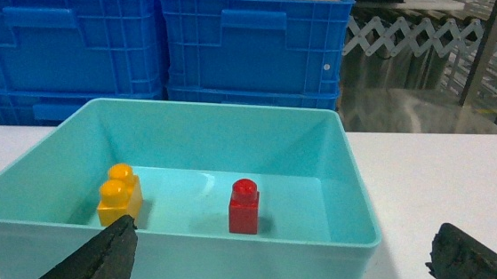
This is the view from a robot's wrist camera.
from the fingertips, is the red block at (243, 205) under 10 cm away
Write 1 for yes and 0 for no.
0
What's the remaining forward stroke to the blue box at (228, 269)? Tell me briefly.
Around 10.4 cm forward.
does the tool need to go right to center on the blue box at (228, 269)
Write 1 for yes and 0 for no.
0
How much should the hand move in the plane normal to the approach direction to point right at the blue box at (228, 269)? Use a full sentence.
It's 2.9 cm left and 13.6 cm down in the gripper's frame.
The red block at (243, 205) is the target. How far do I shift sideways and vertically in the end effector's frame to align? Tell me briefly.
You'd move 2.4 cm left and 16.2 cm down.
